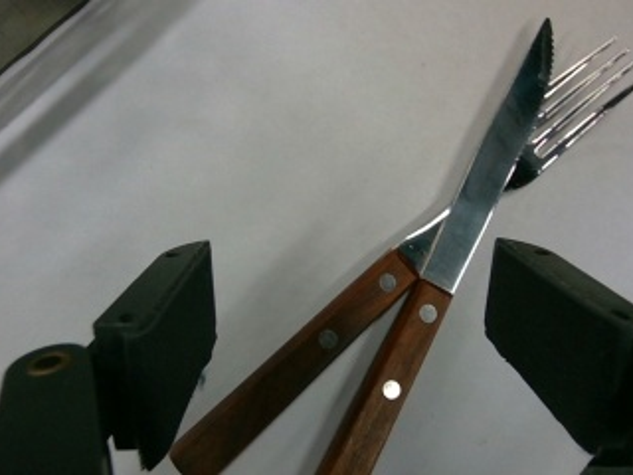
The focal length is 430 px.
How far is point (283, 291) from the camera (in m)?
0.146
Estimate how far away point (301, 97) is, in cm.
15.2
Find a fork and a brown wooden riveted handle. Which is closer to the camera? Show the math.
Fork: at (566, 119), depth ≈ 16.2 cm
Brown wooden riveted handle: at (214, 440), depth ≈ 13.2 cm
Comparison: 13.2 < 16.2
Answer: brown wooden riveted handle
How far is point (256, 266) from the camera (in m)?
0.146
